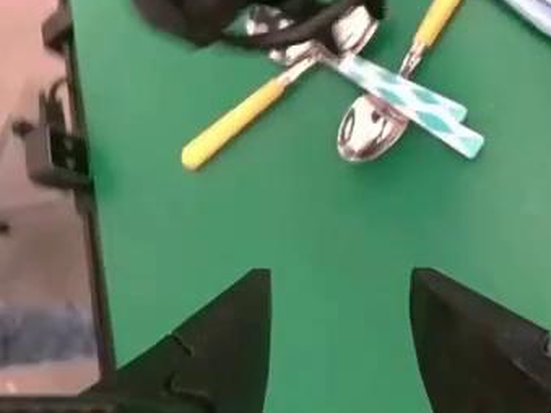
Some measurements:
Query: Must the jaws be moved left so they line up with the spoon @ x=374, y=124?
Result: No
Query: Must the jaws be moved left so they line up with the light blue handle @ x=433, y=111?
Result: No
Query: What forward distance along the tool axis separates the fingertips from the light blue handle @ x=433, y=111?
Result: 24.4cm
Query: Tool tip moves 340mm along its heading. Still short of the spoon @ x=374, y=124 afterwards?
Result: No
